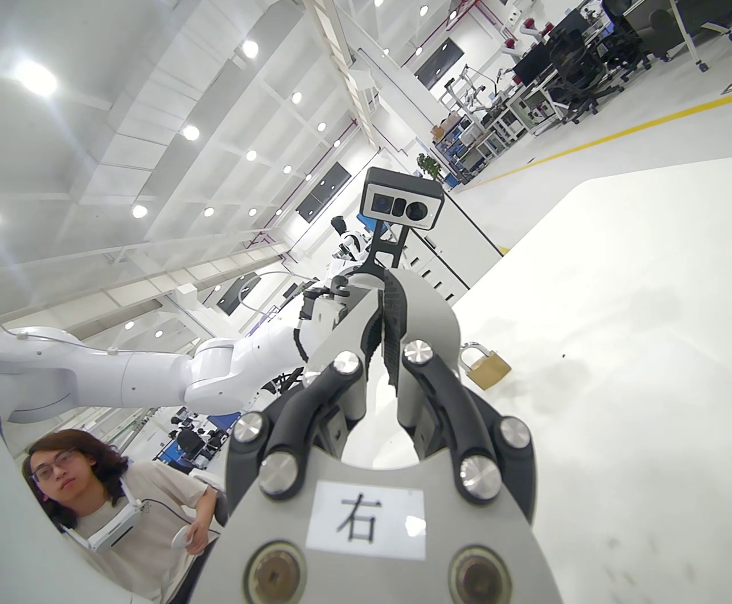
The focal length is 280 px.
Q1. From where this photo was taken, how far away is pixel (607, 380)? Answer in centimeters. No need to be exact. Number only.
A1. 23

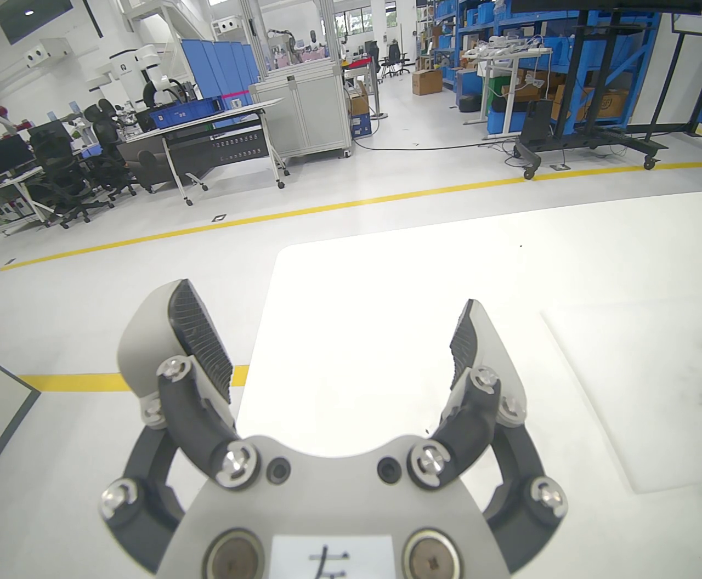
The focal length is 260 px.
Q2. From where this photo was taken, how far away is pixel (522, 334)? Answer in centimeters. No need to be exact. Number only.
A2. 31

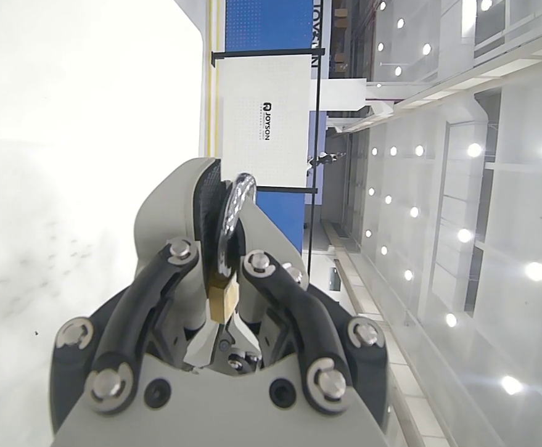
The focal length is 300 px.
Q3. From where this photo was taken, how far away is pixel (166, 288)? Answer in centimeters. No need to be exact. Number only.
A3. 8

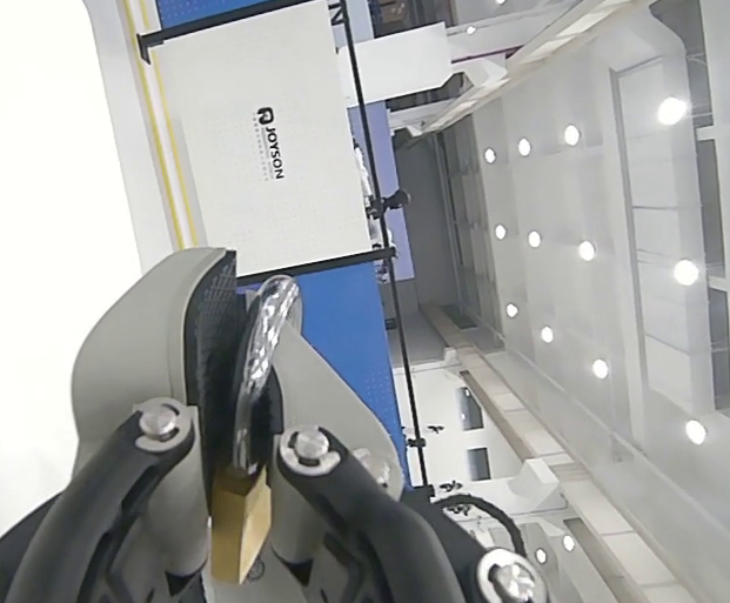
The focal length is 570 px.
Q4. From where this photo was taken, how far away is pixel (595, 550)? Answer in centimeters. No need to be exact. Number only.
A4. 543

